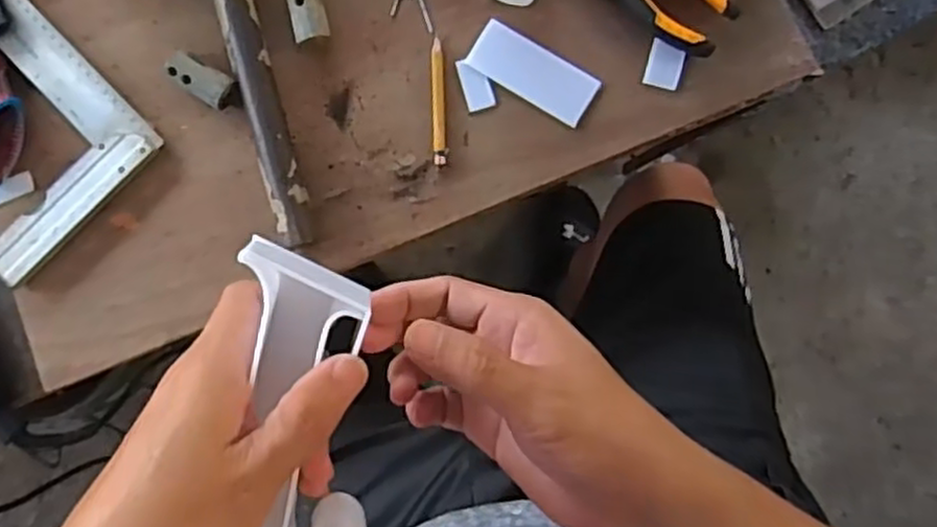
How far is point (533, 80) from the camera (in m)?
0.55
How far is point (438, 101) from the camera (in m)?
0.55
